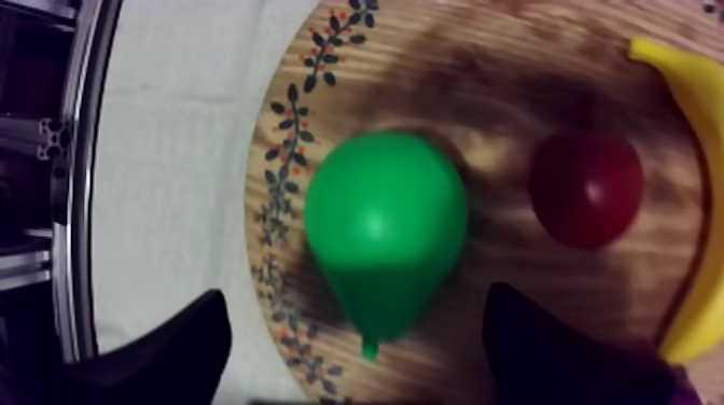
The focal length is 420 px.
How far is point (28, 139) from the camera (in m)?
0.217
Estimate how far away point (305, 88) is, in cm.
18.9
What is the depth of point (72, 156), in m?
0.246
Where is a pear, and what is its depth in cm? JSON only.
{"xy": [386, 226], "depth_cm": 13.5}
